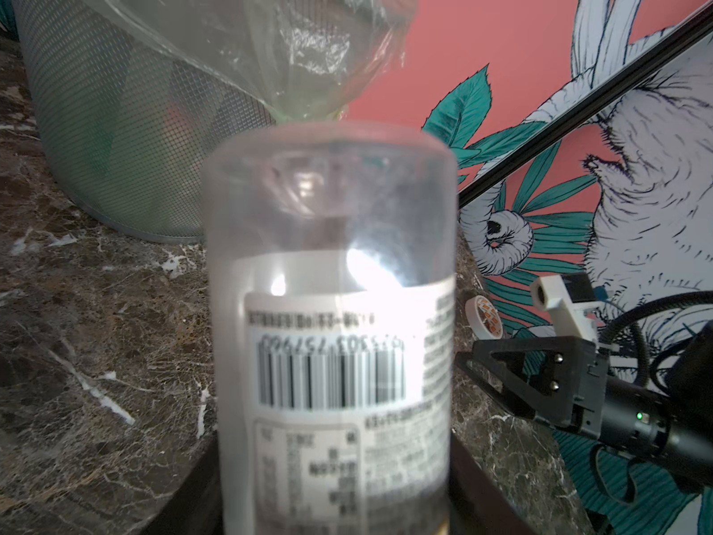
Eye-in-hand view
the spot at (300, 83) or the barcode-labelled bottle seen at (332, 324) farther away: the spot at (300, 83)
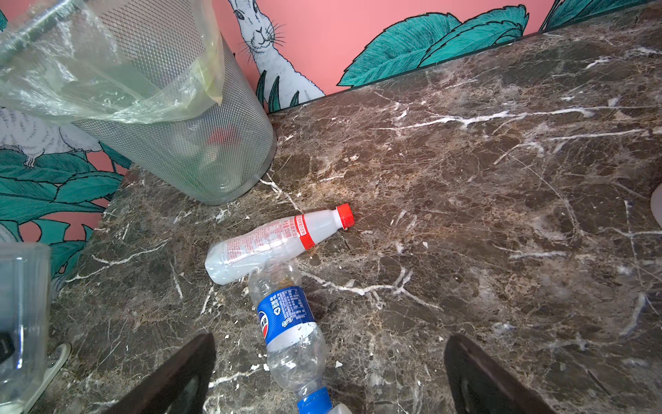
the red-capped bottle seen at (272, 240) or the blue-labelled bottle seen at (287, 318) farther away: the red-capped bottle
